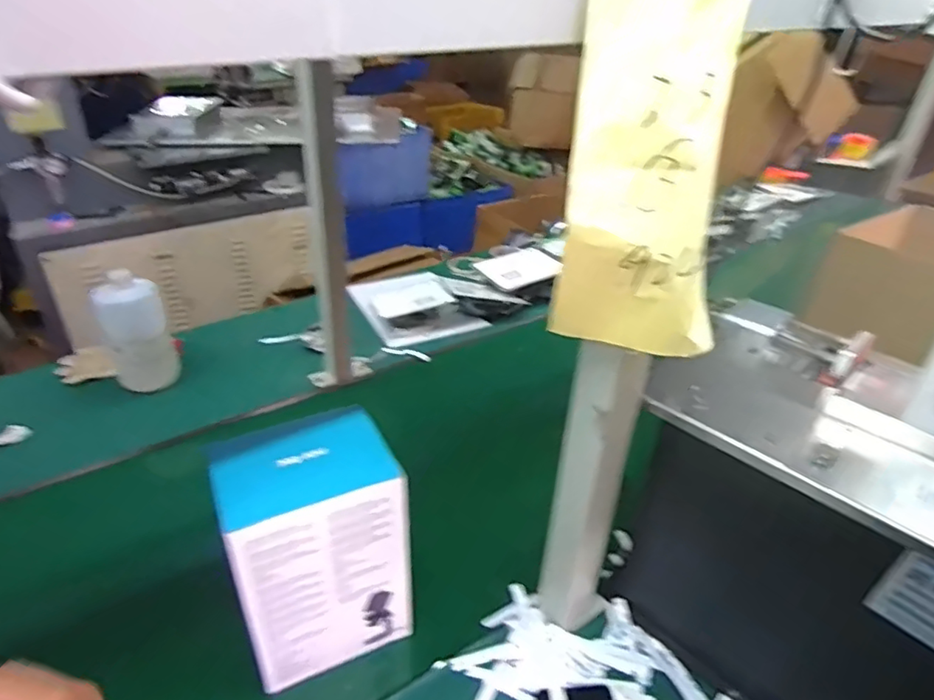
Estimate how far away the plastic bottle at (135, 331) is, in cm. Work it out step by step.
Opposite edges: (114, 269), (157, 391)
Real span ~ 21.7 cm
Apparent span = sqrt((157 - 114)**2 + (391 - 269)**2) = 129 px
Focal length ~ 590 px
Distance from the camera = focal length * real span / apparent span = 590 * 21.7 / 129 = 99.2 cm
